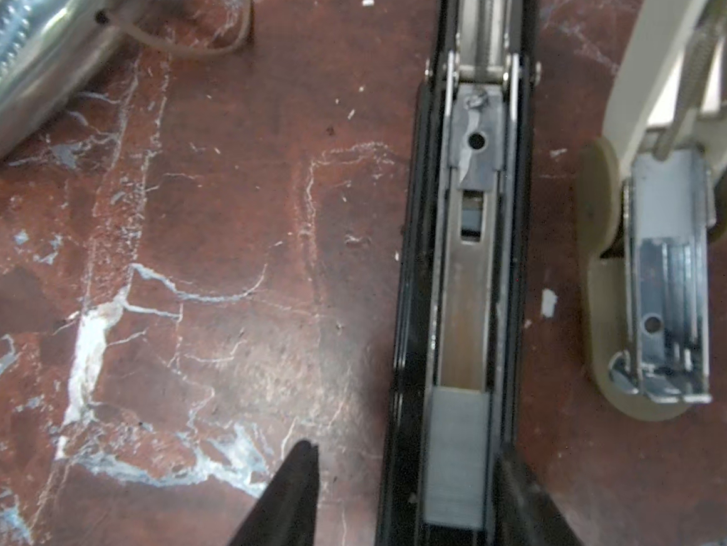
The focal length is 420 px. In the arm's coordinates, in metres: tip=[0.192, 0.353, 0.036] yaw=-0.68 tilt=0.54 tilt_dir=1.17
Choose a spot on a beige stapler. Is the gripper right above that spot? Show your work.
Beige stapler: pixel (652, 230)
Going straight down, the gripper lands at: (402, 433)
Error right in the picture: about 0.058 m
Error up in the picture: about 0.048 m
Picture right, in the arm's axes = (cos(yaw), sin(yaw)) = (cos(-0.68), sin(-0.68)) = (0.778, -0.629)
Picture up, in the arm's axes = (-sin(yaw), cos(yaw)) = (0.629, 0.778)
Move = error right * picture right + error up * picture up = 0.058 * (0.778, -0.629) + 0.048 * (0.629, 0.778) = (0.075, 0.001) m
Goal = tip + move = (0.192, 0.353) + (0.075, 0.001) = (0.267, 0.354) m
Length of the move = sqrt(0.075^2 + 0.001^2) = 0.075 m
Lined up (within 0.02 m)? 0.075 >= 0.02, so no
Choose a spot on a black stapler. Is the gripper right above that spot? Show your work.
Black stapler: pixel (486, 36)
Going straight down, the gripper lands at: (402, 433)
Error right in the picture: about 0.021 m
Error up in the picture: about 0.090 m
Picture right, in the arm's axes = (cos(yaw), sin(yaw)) = (cos(-0.68), sin(-0.68)) = (0.778, -0.629)
Picture up, in the arm's axes = (-sin(yaw), cos(yaw)) = (0.629, 0.778)
Move = error right * picture right + error up * picture up = 0.021 * (0.778, -0.629) + 0.090 * (0.629, 0.778) = (0.073, 0.057) m
Goal = tip + move = (0.192, 0.353) + (0.073, 0.057) = (0.265, 0.410) m
Length of the move = sqrt(0.073^2 + 0.057^2) = 0.093 m
Lined up (within 0.02 m)? 0.093 >= 0.02, so no
